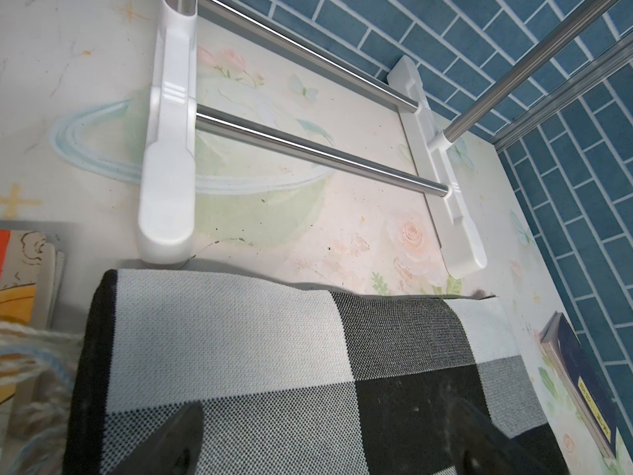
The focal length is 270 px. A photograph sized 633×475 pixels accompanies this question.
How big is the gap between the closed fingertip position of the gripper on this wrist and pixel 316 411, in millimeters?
111

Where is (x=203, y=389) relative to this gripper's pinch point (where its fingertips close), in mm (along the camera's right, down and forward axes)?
(-71, 30, 65)

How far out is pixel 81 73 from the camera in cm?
23.3

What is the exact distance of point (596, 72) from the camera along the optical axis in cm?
56.3

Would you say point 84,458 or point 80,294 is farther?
point 80,294

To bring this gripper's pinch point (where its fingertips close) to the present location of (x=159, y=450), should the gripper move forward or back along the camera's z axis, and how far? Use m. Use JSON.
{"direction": "back", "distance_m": 0.024}

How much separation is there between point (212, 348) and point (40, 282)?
0.318ft

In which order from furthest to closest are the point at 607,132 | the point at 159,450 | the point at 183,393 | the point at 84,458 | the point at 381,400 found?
the point at 607,132, the point at 381,400, the point at 183,393, the point at 84,458, the point at 159,450

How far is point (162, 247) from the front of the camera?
173 mm

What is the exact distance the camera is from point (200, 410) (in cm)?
8.9

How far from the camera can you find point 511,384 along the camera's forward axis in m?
0.305

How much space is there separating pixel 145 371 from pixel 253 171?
188 millimetres

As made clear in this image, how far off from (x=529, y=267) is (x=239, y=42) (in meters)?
0.632

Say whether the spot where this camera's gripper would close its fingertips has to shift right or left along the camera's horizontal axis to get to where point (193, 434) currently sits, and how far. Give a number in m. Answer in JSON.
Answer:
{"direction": "left", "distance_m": 0.042}

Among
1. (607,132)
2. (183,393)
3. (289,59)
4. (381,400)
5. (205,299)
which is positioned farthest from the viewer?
(607,132)

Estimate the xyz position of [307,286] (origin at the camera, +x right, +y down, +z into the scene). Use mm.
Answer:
(-8, 45, 254)

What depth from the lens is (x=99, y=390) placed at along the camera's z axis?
0.132m

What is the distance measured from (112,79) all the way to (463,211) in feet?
1.381

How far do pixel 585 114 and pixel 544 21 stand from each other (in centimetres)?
24.0

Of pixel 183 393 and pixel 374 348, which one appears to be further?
pixel 374 348

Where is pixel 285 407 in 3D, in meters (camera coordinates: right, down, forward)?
(-0.021, 0.109, 0.176)

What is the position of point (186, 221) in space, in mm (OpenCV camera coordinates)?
(-86, -9, 179)

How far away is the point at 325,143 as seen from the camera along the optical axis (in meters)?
0.355

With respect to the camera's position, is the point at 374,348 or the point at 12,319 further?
the point at 374,348

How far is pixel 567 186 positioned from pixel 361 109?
53.6cm

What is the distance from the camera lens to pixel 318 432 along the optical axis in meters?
0.179

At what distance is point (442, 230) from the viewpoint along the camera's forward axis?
39.3 centimetres
